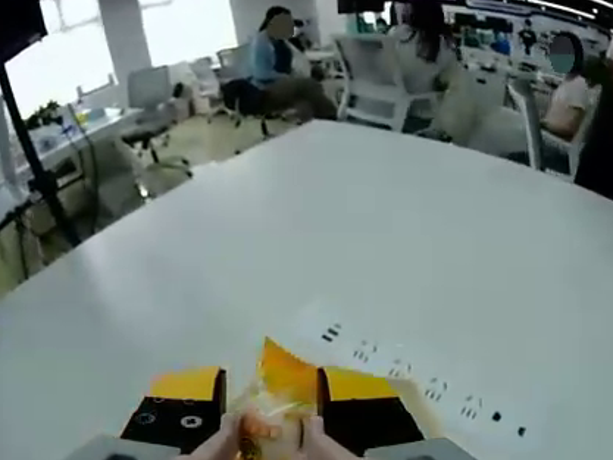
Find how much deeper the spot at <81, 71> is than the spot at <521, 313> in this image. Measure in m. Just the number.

2.80

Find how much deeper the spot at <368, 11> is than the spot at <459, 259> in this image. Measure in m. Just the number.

2.44

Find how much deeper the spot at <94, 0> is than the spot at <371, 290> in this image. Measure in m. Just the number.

2.40

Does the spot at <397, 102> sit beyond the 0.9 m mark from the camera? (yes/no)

yes

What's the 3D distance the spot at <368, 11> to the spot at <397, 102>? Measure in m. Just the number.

2.26

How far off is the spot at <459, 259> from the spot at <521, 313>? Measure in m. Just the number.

0.12

